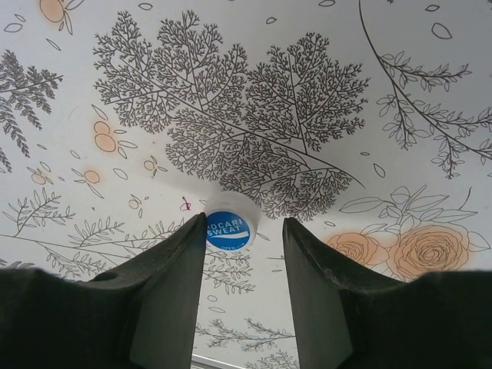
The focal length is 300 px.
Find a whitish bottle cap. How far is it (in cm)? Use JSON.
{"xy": [233, 214], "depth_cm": 14.4}
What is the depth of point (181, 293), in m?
0.09
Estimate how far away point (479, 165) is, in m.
0.13
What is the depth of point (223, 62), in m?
0.13
